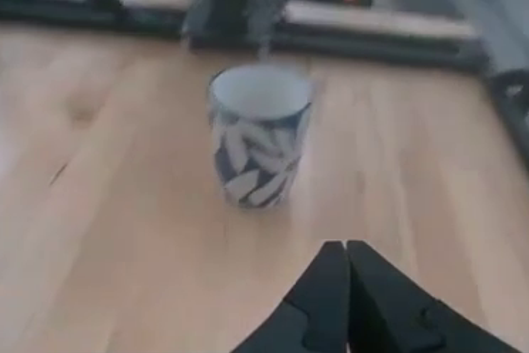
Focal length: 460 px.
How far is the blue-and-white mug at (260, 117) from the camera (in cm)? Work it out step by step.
Actual size ≈ 12.5 cm
Endpoints: (260, 64), (260, 207)
Apparent size = 207 - 64 = 143 px
Distance = focal length · actual size / apparent size = 460 · 12.5 / 143 = 40.2 cm
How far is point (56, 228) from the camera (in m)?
0.384
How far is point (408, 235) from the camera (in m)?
0.423
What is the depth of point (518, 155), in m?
0.536
